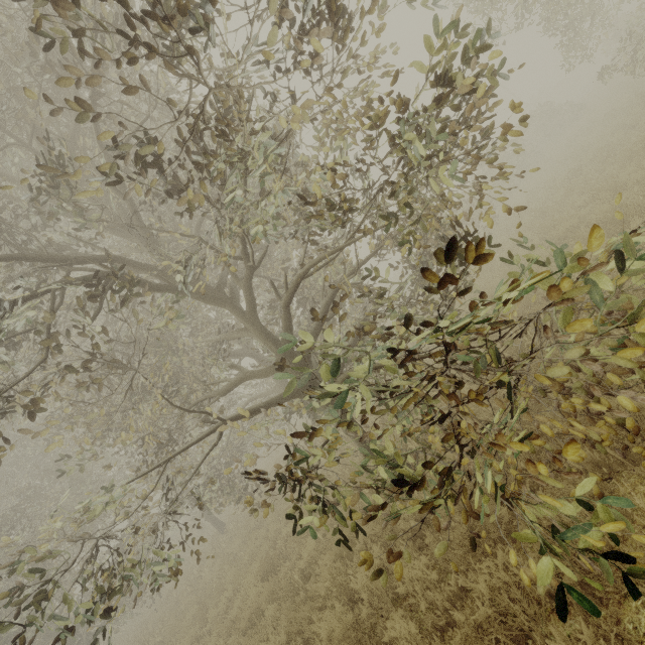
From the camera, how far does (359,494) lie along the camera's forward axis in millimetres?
3057

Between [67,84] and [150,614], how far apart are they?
21.8 m

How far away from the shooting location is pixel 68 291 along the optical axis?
716 cm

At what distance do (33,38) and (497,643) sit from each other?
9.23 metres

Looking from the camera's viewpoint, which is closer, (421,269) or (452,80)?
(421,269)

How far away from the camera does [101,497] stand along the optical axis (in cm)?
466

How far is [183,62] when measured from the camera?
3.86 meters

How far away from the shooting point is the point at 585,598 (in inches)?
62.7

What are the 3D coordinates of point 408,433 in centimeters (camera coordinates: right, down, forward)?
(83, 108, 312)

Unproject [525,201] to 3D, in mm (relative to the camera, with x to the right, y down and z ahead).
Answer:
(9514, -5690, 15109)

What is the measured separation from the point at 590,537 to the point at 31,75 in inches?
344

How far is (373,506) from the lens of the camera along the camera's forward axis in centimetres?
295

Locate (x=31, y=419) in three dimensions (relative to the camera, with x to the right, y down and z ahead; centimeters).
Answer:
(-339, 113, 376)

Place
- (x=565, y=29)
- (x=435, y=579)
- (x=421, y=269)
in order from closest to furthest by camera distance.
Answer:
1. (x=421, y=269)
2. (x=435, y=579)
3. (x=565, y=29)

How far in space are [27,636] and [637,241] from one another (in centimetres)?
1879

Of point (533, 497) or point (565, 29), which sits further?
point (565, 29)

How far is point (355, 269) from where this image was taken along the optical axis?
20.6 feet

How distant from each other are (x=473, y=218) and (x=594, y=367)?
1860 centimetres

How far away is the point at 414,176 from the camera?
11.0 ft

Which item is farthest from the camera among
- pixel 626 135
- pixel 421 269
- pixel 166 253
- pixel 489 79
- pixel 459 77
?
pixel 626 135

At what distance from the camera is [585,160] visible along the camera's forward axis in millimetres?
11789

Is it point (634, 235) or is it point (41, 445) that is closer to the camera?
point (634, 235)

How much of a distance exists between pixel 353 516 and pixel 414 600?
2.35m
